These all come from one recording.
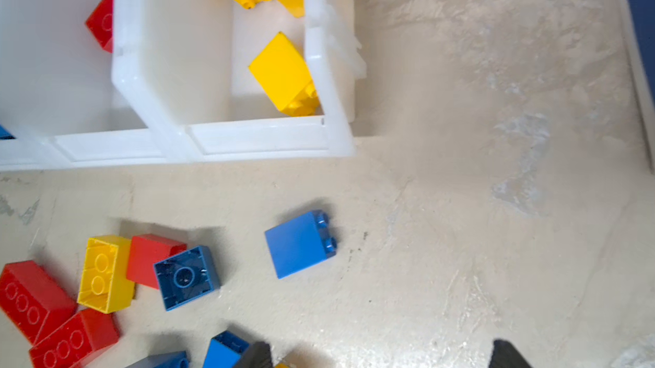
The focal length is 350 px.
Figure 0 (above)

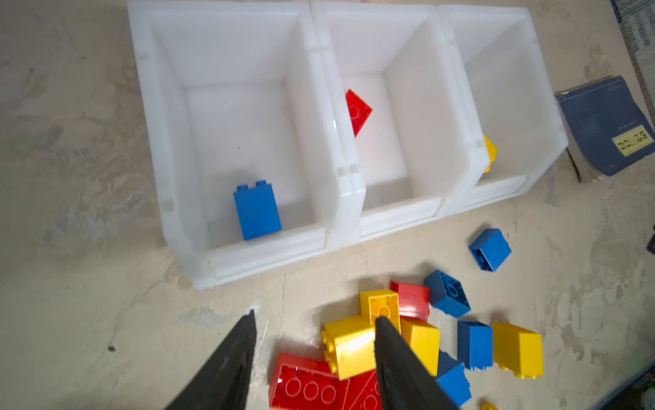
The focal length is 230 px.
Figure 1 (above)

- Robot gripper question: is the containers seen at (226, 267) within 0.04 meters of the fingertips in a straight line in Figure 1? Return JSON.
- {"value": false}
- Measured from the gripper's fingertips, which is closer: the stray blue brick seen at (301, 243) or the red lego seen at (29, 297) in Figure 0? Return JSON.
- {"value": "stray blue brick"}
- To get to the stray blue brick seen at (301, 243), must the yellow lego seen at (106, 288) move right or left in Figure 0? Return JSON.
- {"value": "right"}
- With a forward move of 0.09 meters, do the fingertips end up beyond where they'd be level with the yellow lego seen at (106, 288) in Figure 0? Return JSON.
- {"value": false}
